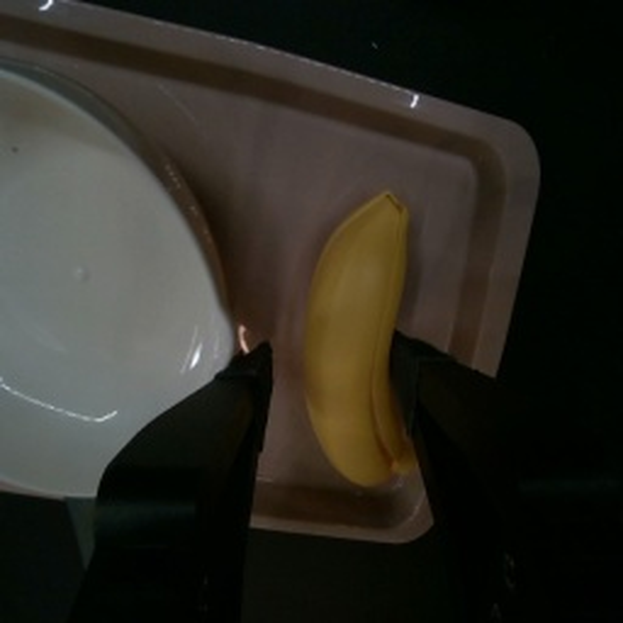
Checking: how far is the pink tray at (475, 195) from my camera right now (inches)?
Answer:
6 in
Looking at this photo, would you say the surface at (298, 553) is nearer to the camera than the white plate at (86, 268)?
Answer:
no
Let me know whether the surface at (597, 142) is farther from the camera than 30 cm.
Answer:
no
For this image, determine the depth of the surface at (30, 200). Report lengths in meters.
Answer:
0.13 m
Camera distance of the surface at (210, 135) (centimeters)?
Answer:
13 cm
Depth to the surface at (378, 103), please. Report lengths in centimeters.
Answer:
13 cm
